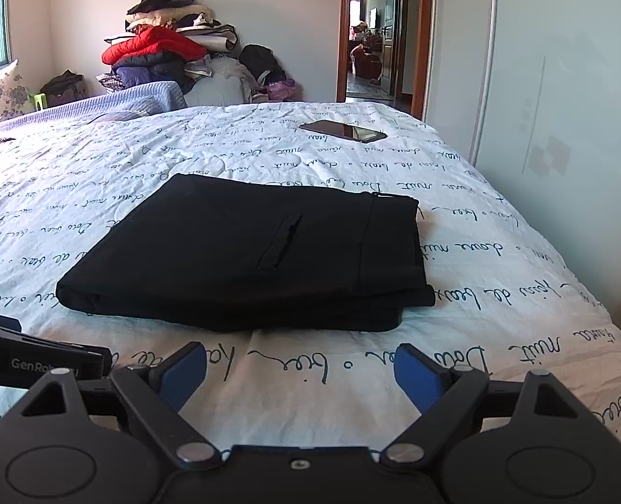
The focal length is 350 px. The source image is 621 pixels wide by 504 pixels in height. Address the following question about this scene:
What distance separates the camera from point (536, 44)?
0.599m

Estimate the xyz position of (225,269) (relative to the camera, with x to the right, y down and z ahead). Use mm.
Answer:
(-62, 12, 251)

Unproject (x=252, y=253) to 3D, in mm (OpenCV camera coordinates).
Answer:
(-44, 1, 267)

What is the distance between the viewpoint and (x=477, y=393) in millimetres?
71

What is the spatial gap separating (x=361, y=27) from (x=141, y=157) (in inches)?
182.87

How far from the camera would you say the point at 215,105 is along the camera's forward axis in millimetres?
2106

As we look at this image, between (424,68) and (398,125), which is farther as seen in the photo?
(424,68)

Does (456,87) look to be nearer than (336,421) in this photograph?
No

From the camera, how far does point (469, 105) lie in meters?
1.059

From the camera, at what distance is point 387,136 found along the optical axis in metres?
0.588

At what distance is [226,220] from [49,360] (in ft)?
0.694

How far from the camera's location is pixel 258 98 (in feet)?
7.605

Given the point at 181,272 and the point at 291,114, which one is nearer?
the point at 181,272

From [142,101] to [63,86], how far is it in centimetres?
200.5

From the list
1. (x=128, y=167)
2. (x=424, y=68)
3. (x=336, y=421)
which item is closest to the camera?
(x=336, y=421)

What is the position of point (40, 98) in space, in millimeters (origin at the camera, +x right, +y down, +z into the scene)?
(-2002, -1182, 1873)

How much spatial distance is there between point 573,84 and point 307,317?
0.709 metres

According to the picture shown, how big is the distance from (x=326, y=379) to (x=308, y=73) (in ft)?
9.148

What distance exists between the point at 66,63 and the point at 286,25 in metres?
2.043

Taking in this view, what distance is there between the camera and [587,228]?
1.664 ft

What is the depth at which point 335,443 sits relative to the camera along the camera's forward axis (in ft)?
0.521

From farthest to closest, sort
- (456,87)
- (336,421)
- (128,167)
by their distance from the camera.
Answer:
(456,87) > (128,167) > (336,421)

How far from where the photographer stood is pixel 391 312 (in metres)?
0.234
